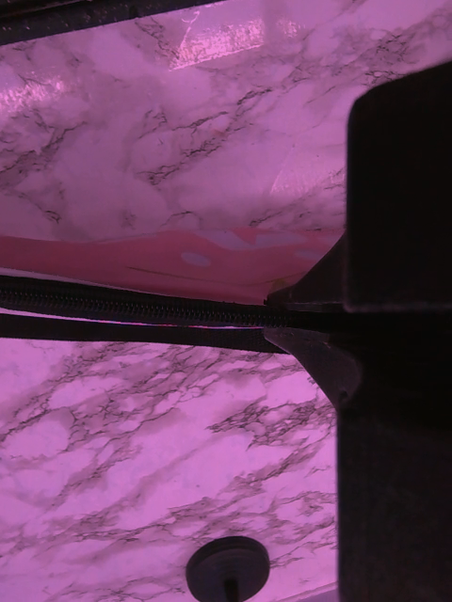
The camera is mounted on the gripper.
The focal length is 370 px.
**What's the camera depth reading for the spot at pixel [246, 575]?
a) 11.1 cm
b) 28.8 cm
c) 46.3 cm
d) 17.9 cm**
c)

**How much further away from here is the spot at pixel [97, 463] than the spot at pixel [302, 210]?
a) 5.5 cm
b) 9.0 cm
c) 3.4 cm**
a)

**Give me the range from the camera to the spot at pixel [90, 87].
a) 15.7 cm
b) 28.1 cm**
b)

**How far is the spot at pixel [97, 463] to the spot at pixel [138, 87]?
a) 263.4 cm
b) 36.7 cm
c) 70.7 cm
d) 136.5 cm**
b)

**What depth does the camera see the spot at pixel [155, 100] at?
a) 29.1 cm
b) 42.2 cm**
a)

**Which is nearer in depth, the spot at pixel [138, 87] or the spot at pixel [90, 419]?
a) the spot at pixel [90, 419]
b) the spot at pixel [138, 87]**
b)

